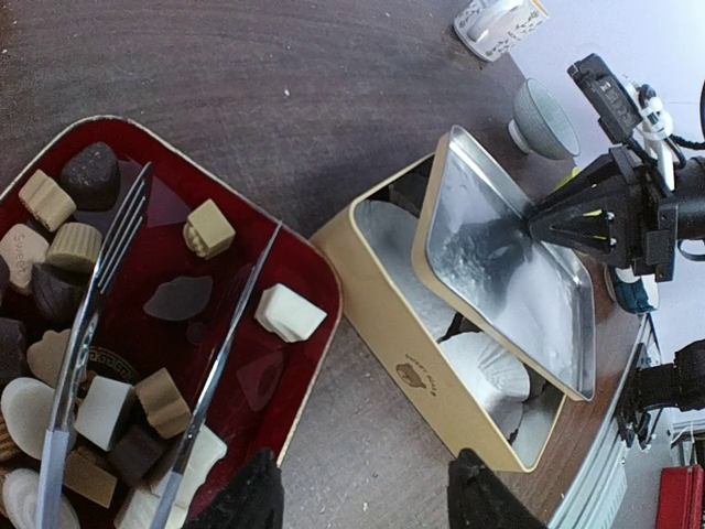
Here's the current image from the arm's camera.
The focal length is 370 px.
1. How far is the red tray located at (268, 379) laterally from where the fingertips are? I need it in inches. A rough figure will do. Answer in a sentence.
Compared with the fingertips, the red tray sits off to the side by 2 inches to the left.
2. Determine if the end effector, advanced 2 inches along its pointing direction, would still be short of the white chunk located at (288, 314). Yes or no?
yes
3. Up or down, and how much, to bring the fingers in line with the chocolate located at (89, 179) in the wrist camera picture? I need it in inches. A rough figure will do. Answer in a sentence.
In the tool frame, the up-or-down offset from the tool line to the chocolate located at (89, 179) is 3 inches up.
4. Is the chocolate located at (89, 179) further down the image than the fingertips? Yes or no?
No.
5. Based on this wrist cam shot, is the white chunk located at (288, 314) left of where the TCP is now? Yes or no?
yes
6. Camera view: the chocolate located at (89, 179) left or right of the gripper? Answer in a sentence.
Relative to the gripper, the chocolate located at (89, 179) is on the left.
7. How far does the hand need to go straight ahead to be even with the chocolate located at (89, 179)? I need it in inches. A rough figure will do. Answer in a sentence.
Along the tool axis, the chocolate located at (89, 179) sits beyond the tool tip by 3 inches.
